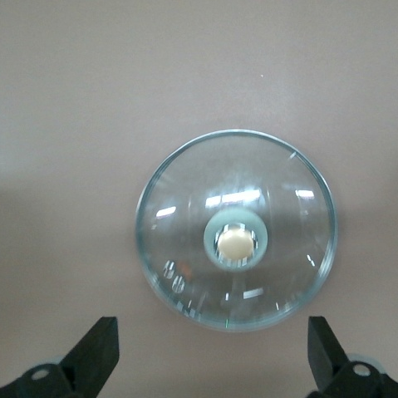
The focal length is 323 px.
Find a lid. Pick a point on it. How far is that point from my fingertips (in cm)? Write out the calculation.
Where the fingertips would meet: pixel (214, 324), depth ≈ 16.4 cm
Lid: pixel (236, 240), depth ≈ 33.4 cm
Ahead = object depth − fingertip depth = 33.4 − 16.4 = 17.0 cm
Right of the fingertips ≈ 1.2 cm
Down from the fingertips ≈ -2.3 cm
Straight-line distance = √(ahead² + right² + down²) = √(17.0² + 1.2² + (-2.3)²) = 17.2 cm
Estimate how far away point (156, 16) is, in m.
0.355
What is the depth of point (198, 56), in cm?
36.1
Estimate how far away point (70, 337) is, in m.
0.394
